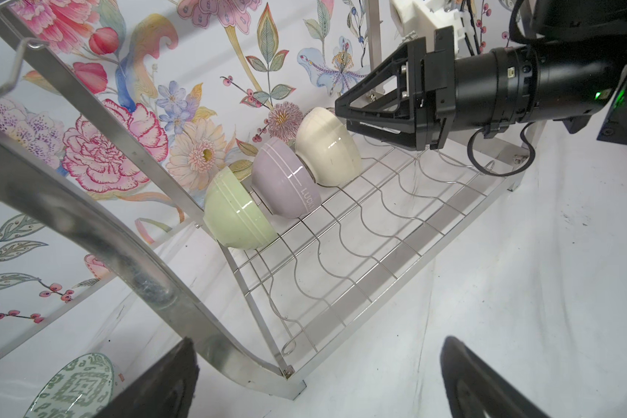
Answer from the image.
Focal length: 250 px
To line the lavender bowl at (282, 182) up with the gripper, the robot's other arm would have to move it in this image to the right.
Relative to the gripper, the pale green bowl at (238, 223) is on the left.
